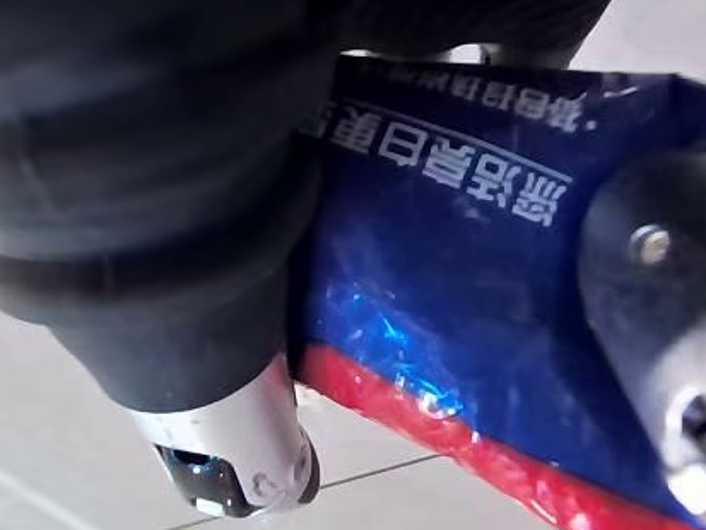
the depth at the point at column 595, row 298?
6.6cm

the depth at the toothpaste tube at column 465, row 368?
7.4cm

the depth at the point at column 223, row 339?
7.0cm

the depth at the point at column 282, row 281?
7.5cm

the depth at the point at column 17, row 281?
6.0cm

